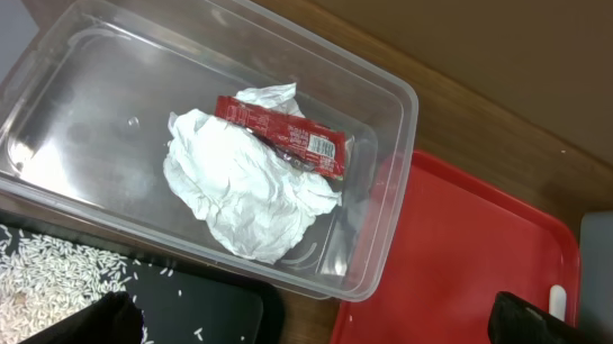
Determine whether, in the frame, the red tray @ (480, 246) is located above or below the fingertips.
In the frame, the red tray @ (480, 246) is above the fingertips.

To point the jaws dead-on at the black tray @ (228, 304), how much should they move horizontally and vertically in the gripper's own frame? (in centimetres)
The gripper should go 7.5 cm left and 16.2 cm down.

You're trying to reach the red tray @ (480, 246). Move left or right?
Easy: right.

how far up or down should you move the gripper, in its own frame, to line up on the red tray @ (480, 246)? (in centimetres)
The gripper's vertical error to the red tray @ (480, 246), expressed in its own frame, is 18.0 cm down.

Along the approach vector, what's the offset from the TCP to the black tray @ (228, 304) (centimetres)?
I'd say 16.6 cm.

